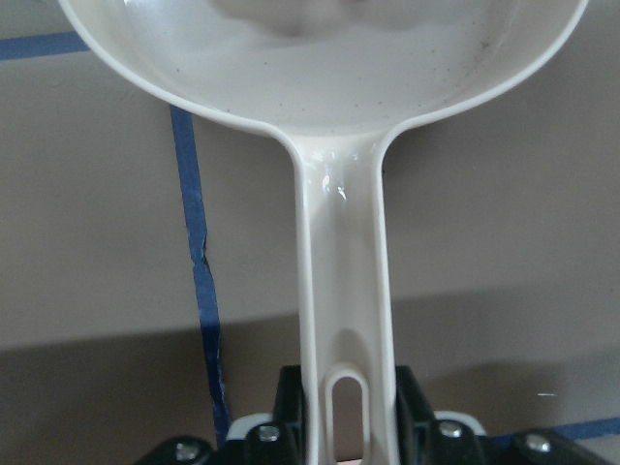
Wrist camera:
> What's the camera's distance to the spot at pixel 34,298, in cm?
24
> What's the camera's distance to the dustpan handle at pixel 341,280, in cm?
16
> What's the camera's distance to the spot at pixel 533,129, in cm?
23
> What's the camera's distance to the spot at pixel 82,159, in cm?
23
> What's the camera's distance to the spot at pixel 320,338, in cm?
16
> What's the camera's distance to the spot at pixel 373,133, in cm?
17
